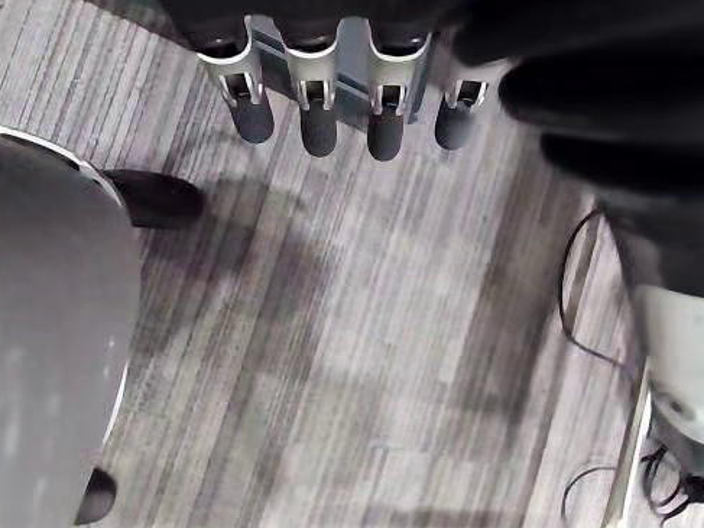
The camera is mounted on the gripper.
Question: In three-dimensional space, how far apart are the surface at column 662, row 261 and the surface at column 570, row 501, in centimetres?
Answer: 100.1

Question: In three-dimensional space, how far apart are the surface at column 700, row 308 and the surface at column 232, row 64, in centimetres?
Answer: 12.5

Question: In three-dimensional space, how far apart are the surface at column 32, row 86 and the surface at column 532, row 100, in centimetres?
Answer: 60.8

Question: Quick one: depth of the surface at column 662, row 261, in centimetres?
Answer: 8.1

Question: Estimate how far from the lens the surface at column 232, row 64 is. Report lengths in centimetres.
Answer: 11.9

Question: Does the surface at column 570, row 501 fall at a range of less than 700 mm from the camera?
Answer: no

